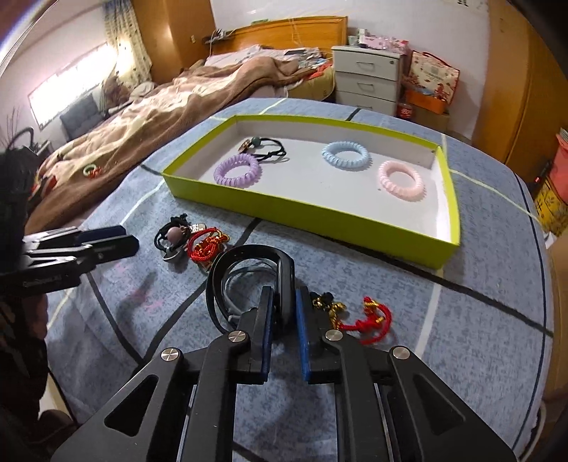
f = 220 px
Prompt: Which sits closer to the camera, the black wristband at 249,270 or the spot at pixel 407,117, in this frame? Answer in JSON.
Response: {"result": "black wristband at 249,270"}

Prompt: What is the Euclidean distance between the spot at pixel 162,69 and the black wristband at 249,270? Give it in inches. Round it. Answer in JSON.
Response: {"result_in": 106}

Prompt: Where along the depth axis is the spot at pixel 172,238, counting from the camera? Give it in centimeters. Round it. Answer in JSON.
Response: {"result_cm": 17}

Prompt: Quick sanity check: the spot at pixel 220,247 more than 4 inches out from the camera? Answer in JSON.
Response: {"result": true}

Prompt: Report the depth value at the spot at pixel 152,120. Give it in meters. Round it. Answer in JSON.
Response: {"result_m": 0.58}

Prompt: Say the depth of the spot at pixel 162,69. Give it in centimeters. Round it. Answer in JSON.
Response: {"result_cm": 158}

